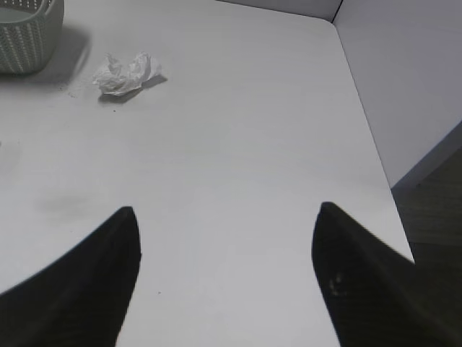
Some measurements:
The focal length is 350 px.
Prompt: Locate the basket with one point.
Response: (25, 37)

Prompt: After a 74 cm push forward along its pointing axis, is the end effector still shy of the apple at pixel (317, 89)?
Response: No apple in view, so I can't say.

